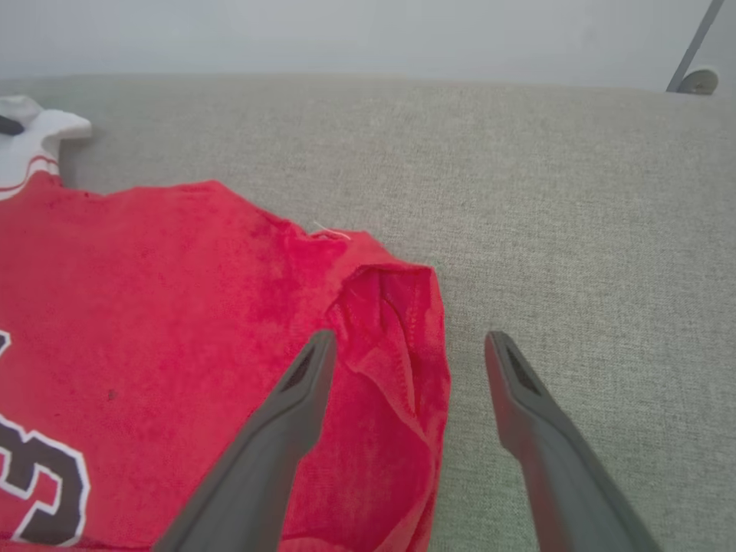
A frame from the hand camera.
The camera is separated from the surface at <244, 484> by 0.065 meters.
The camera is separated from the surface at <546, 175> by 0.215 meters.
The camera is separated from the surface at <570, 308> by 0.169 meters.
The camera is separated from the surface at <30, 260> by 0.227 meters.
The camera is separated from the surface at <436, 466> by 0.143 meters.
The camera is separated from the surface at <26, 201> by 0.250 meters.
